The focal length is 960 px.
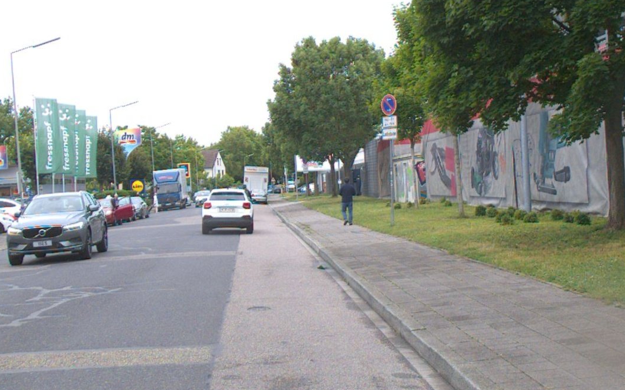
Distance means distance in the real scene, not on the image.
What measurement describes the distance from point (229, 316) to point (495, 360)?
179 inches

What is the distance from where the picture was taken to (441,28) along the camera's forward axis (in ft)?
58.5

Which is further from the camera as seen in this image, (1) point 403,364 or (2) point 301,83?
(2) point 301,83

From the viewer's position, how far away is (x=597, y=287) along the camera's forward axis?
10921mm

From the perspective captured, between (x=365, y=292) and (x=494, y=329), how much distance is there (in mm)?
4739

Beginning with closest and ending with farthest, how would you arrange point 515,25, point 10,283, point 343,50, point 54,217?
point 515,25, point 10,283, point 54,217, point 343,50

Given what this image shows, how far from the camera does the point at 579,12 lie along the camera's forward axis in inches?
595

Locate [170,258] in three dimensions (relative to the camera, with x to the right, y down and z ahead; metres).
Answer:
(-3.27, 1.40, 22.11)

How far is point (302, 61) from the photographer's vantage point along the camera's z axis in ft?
204

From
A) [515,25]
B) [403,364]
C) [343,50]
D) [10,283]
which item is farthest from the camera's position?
[343,50]

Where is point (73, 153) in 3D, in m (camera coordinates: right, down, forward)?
(-14.13, -2.31, 56.95)

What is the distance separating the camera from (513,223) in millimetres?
23076

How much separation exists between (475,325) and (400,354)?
0.92 m

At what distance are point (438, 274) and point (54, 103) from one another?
1690 inches

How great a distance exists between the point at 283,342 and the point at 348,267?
24.8 feet

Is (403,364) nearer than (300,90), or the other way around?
(403,364)

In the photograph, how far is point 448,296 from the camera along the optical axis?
11.7m

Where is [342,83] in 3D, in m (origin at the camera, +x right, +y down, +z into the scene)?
(1.88, -6.54, 58.73)

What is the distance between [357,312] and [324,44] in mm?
51190

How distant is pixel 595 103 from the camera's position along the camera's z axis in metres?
15.5

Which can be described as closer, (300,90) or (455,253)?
(455,253)

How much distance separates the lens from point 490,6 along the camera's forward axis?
15946 millimetres

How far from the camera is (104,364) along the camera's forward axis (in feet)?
28.1
